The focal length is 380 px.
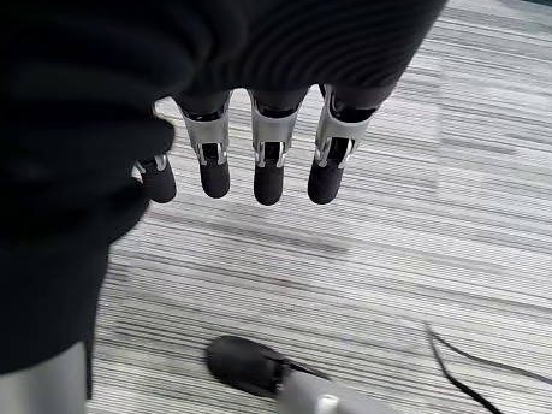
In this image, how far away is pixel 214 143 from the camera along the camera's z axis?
15.8cm

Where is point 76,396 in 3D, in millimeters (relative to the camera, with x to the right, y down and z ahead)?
(-39, 37, 67)

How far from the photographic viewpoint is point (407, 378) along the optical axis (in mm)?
538

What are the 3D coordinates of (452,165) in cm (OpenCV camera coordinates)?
(29.5, -6.6, 68.4)

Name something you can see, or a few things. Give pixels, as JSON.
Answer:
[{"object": "floor", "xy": [499, 188]}]

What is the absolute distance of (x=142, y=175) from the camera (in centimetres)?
14.7

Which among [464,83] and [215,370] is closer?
[215,370]

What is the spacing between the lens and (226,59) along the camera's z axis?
0.252ft

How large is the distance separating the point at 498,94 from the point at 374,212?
1.090 ft

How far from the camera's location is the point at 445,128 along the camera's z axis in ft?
2.333

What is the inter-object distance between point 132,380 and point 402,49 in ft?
1.806

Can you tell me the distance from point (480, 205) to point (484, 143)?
0.117 meters

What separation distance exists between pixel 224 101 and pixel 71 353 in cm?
9.2

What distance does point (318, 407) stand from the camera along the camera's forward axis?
0.885ft

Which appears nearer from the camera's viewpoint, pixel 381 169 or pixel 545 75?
pixel 381 169

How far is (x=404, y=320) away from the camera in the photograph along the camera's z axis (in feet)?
1.875

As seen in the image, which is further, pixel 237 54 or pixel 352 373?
pixel 352 373

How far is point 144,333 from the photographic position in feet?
1.728
